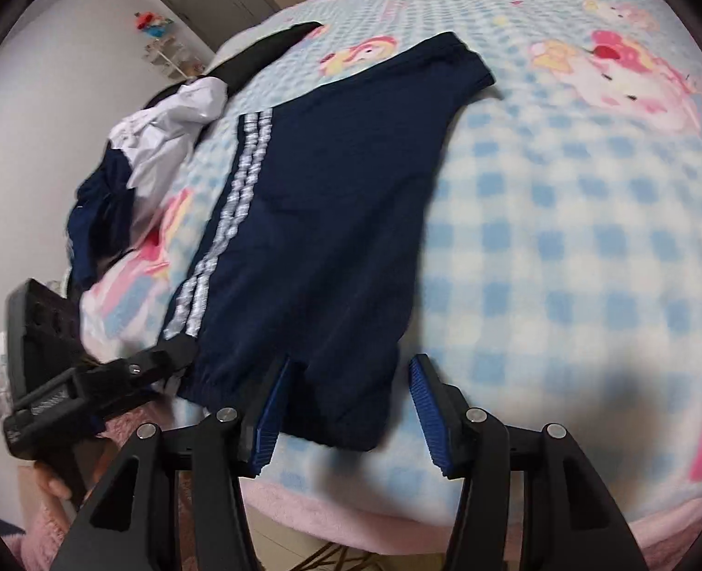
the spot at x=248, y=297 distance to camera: 150 mm
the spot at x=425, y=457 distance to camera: 92 mm
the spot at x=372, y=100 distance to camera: 181 mm
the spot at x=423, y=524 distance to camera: 81 mm
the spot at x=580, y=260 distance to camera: 86 mm
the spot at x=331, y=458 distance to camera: 108 mm
